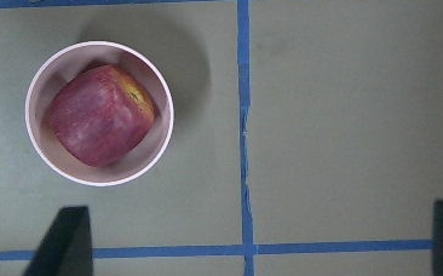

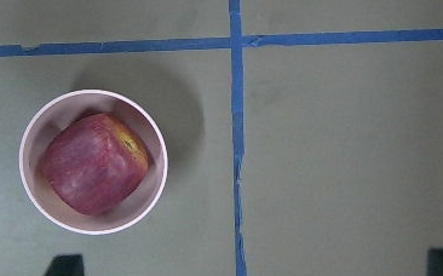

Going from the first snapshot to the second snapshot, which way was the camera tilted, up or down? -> up
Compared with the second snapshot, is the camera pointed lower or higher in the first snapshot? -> lower
